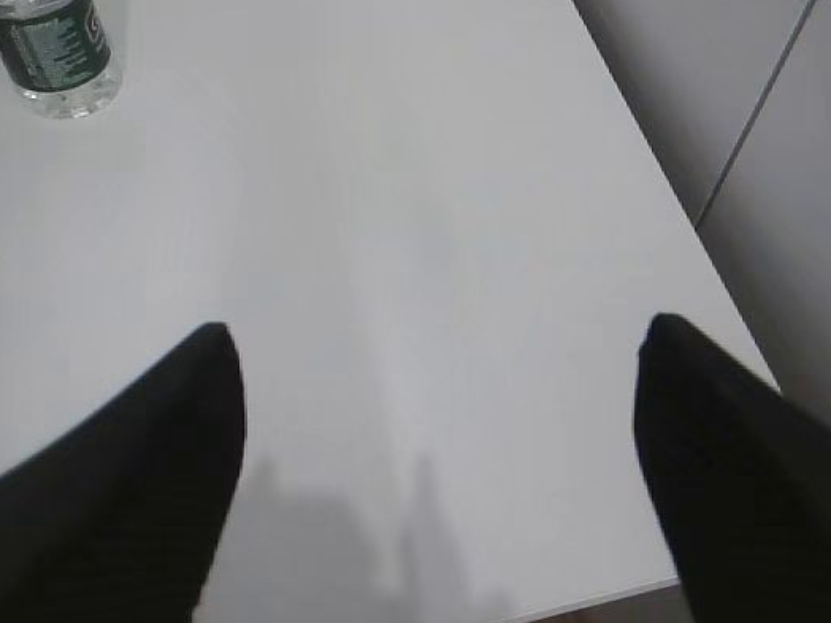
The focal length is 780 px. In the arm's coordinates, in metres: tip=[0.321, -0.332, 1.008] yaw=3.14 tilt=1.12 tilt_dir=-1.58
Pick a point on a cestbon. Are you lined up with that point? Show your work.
Cestbon: at (43, 18)
Going straight down, the gripper lands: below the picture
Error right in the picture ≈ -0.200 m
Error up in the picture ≈ 0.288 m
Picture right, in the arm's axes = (cos(yaw), sin(yaw)) = (cos(3.14), sin(3.14)) = (-1.000, 0.002)
Picture up, in the arm's axes = (-sin(yaw), cos(yaw)) = (-0.002, -1.000)
Move = error right · picture right + error up · picture up = -0.200 · (-1.000, 0.002) + 0.288 · (-0.002, -1.000) = (0.199, -0.288) m
Target = tip + move = (0.321, -0.332) + (0.199, -0.288) = (0.520, -0.620) m
Length of the move = √(0.199² + (-0.288)²) = 0.350 m
Lined up (within 0.02 m)? 0.350 ≥ 0.02, so no
